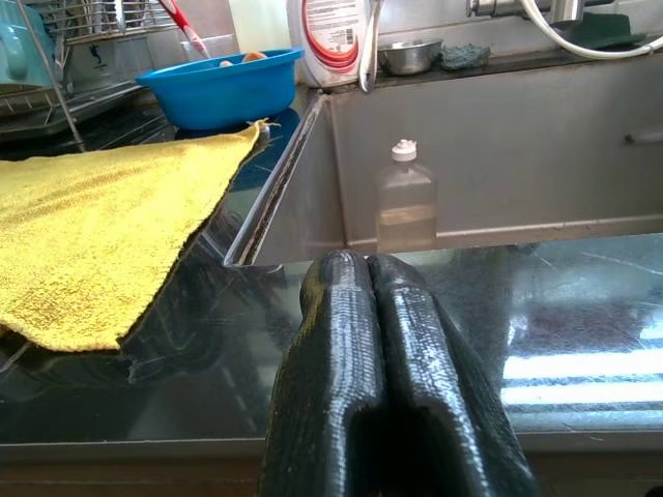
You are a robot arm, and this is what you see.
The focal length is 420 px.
How far from the surface at column 55, row 450 is the surface at column 194, row 352?
A: 0.5 inches
B: 0.9 inches
C: 2.8 inches
D: 1.6 inches
Answer:
D: 1.6 inches
Tell me which of the surface at column 55, row 450 and the surface at column 499, row 77 is more distant from the lens.
A: the surface at column 499, row 77
B: the surface at column 55, row 450
Answer:
A: the surface at column 499, row 77
Find the distance between the surface at column 499, row 77 and the surface at column 506, row 129.
A: 2.5 inches
B: 4.1 inches
Answer:
A: 2.5 inches
how far away is the surface at column 506, row 129 from the camera in this shot
A: 41.6 inches
B: 20.3 inches
C: 85.1 inches
D: 174.3 inches
Answer:
B: 20.3 inches
Find the distance between the surface at column 194, row 352 and the camera.
A: 5.1 inches
B: 9.2 inches
Answer:
A: 5.1 inches
please estimate depth for the surface at column 27, row 229
A: 9.1 inches
B: 15.4 inches
Answer:
A: 9.1 inches
Taking 8 inches as the threshold, is the surface at column 413, row 66 beyond it from the camera?
A: Yes
B: No
Answer:
A: Yes
